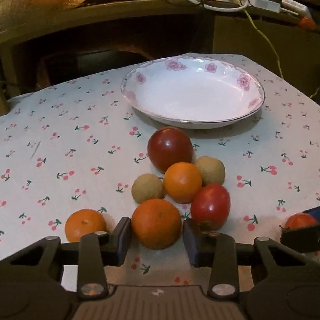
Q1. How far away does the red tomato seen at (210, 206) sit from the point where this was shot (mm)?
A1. 154 mm

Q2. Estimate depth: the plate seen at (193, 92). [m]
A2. 0.302 m

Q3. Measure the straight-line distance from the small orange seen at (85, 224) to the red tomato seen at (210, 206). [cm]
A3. 8.9 cm

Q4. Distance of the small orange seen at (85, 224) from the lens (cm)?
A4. 14.4 cm

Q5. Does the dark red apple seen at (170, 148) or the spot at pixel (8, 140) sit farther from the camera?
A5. the spot at pixel (8, 140)

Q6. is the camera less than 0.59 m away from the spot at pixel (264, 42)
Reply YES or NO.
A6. YES

